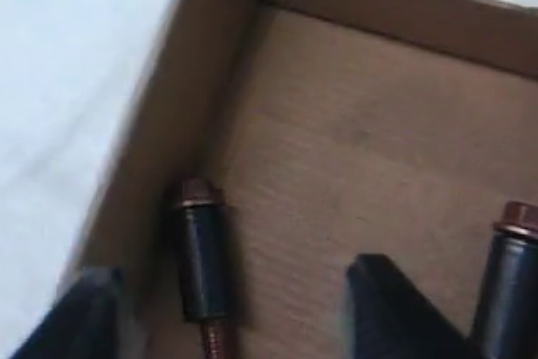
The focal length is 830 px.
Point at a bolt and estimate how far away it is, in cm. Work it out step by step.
Location: (198, 235)
Endpoints: (184, 308), (235, 301)
Size in pixels = √((235 - 184)² + (308 - 301)²) = 51 px
Physical size ≈ 1.5 cm
Depth = focal length × physical size / size in pixels = 830 × 1.5 / 51 = 24.4 cm
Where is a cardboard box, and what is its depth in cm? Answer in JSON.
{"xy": [366, 111], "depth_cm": 24.8}
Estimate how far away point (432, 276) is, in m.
0.232
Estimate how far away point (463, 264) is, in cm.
23.1
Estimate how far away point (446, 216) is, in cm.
23.5
